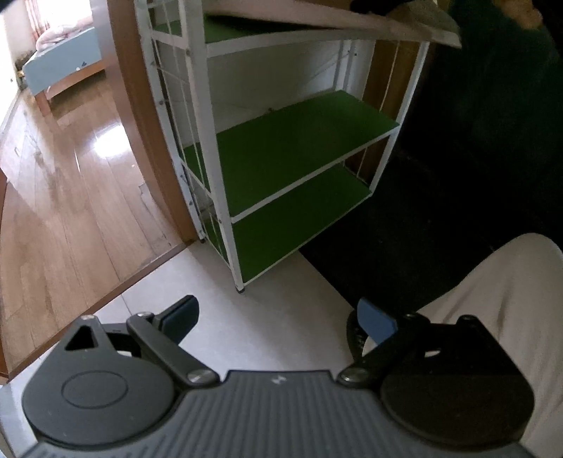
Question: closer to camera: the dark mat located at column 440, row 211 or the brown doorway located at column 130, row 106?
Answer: The brown doorway

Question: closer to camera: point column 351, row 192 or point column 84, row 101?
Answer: Point column 351, row 192

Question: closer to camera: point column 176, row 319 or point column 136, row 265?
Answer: Point column 176, row 319

